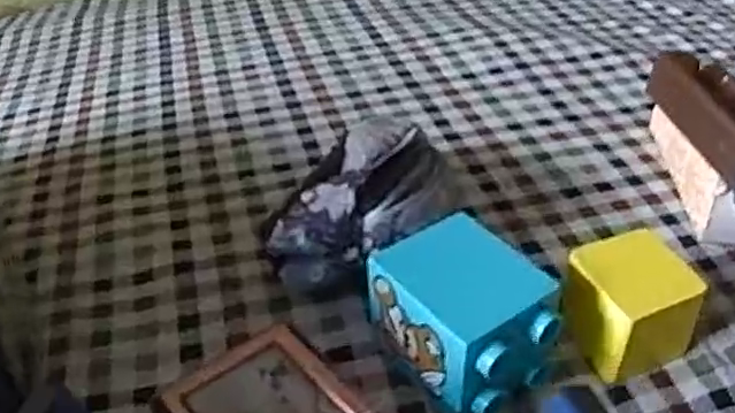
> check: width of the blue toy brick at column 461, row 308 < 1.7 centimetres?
no
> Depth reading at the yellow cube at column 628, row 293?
about 16.1 centimetres
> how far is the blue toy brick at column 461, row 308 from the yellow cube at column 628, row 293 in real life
about 4.5 centimetres
